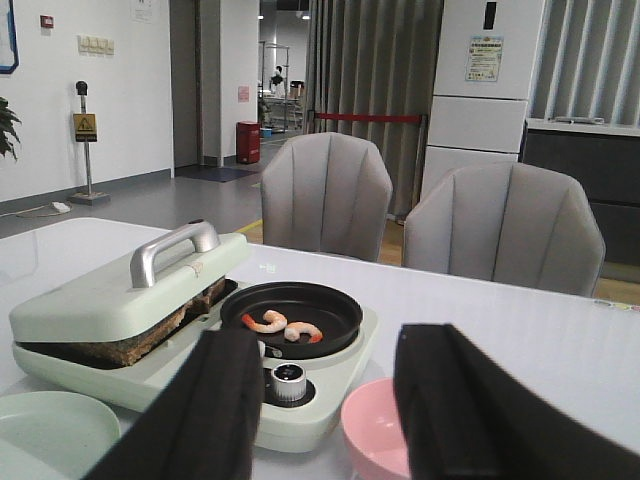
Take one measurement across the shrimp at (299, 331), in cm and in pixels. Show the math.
True size ≈ 4.2 cm
Edge pixels: (284, 331), (321, 333)
Size in the image = √((321 - 284)² + (333 - 331)²) = 37 px
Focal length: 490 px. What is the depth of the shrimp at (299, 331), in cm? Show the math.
Depth = focal length · true size / size in the image = 490 · 4.2 / 37 = 55.6 cm
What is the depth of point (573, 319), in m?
0.777
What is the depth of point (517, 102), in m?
2.954
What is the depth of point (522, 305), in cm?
81.8
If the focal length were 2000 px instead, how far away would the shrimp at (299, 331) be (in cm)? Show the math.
Depth = focal length · true size / size in the image = 2000 · 4.2 / 37 = 227.0 cm
